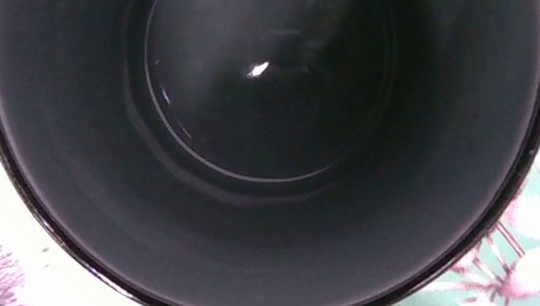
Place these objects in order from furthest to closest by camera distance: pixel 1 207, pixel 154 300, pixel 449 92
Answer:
1. pixel 1 207
2. pixel 449 92
3. pixel 154 300

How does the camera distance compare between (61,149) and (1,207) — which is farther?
(1,207)

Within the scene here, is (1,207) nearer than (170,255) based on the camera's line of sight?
No

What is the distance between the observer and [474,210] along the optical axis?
9.0 cm

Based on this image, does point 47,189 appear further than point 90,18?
No

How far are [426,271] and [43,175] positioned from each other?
6.6 cm

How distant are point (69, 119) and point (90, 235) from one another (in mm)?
25

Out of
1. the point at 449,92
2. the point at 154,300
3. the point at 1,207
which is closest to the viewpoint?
the point at 154,300

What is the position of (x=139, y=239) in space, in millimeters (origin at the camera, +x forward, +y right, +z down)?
(101, -24, 16)

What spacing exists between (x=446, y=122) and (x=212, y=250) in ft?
0.173

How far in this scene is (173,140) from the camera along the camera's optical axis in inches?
5.38

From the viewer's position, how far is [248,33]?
136mm

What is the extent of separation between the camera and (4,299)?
0.254 m

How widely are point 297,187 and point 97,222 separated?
52mm

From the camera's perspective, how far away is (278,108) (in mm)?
138

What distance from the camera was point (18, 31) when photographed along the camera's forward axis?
0.306 feet

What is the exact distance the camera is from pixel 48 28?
101 mm

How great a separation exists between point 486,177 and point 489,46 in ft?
0.078

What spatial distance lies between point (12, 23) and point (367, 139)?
0.080m

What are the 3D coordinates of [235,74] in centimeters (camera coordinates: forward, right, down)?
(13.8, -0.8, -1.9)

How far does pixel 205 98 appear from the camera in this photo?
0.454 feet

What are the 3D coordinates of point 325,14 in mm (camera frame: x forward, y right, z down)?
(135, 13, -33)

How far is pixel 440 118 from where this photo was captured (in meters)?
0.112
